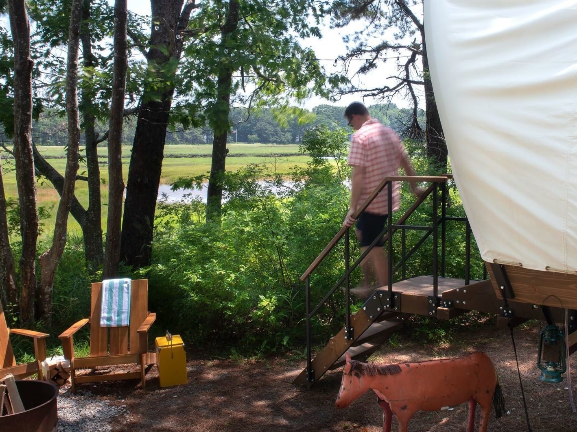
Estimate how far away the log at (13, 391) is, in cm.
449.2
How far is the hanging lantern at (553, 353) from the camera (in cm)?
375.6
